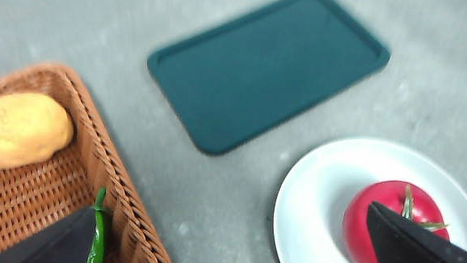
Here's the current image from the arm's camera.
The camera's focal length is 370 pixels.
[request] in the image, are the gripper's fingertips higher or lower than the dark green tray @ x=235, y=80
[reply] The gripper's fingertips are lower in the image.
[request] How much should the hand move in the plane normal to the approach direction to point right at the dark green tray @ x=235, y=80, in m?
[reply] To center the dark green tray @ x=235, y=80 on the tool axis, the gripper moves 0.002 meters right and 0.030 meters down.
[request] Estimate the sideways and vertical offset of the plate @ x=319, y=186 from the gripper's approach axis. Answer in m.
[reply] In the tool frame, pointing the fingers straight at the plate @ x=319, y=186 calls for a shift of 0.084 meters right and 0.111 meters down.
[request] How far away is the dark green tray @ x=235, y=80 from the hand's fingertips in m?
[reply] My estimate: 0.321 meters.
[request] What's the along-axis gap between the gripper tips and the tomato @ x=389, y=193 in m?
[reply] Still 0.158 meters.
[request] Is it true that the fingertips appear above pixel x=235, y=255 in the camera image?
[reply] Yes.
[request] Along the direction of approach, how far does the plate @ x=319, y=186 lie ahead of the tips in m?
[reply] It's 0.211 meters.
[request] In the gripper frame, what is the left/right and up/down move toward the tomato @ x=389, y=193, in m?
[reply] In the tool frame, pointing the fingers straight at the tomato @ x=389, y=193 calls for a shift of 0.127 meters right and 0.087 meters down.
